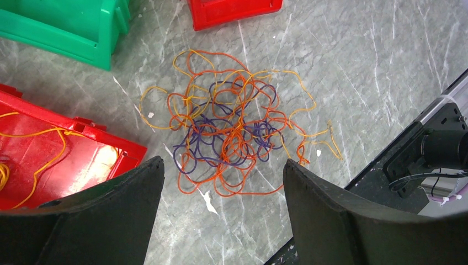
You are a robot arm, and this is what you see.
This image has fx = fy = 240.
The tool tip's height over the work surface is 163 mm.
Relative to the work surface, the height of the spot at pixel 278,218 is 0 mm.
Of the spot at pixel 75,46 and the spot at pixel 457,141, the spot at pixel 75,46 is lower.
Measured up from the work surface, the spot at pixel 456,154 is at 64 mm.
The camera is 308 mm above the work surface.
